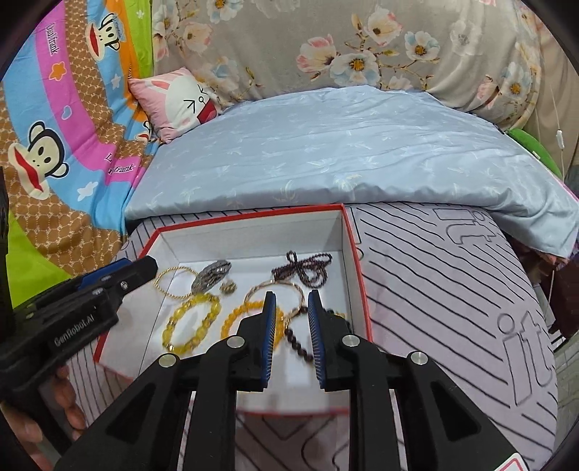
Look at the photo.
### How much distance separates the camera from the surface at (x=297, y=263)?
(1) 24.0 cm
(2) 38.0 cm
(1) 24.0 cm

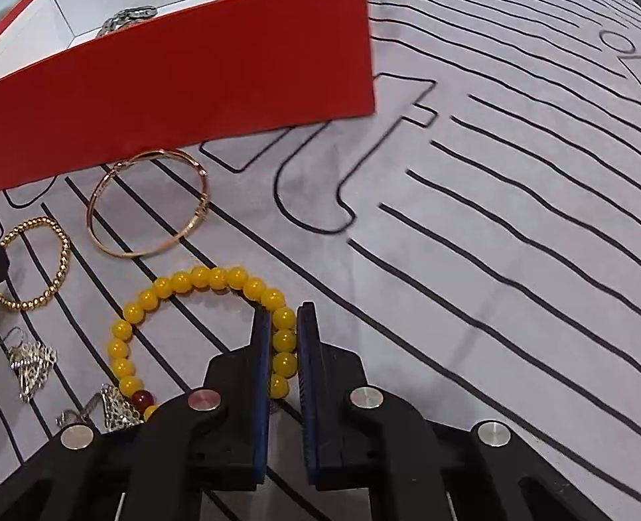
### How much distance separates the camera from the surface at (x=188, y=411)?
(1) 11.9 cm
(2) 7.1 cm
(2) 7.1 cm

